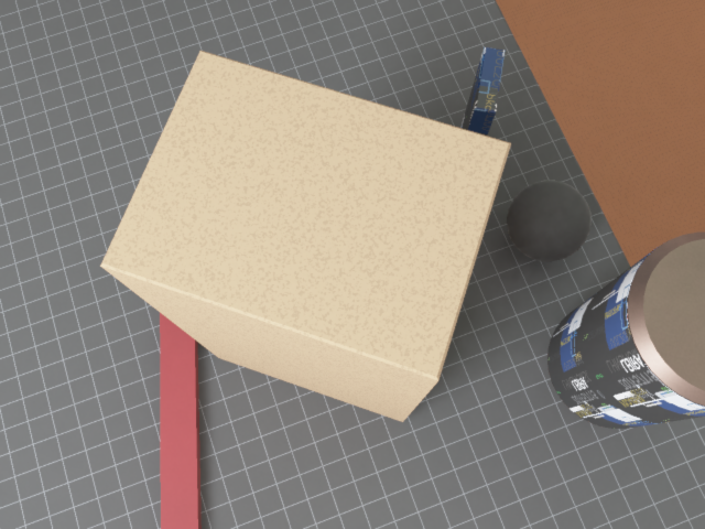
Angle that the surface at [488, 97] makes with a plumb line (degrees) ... 90°
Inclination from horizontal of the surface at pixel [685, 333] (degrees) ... 0°
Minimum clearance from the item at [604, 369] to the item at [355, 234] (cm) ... 6.0 centimetres
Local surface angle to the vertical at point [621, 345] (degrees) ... 0°
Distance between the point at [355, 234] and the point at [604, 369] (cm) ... 14.2 centimetres
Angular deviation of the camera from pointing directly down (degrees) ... 17°
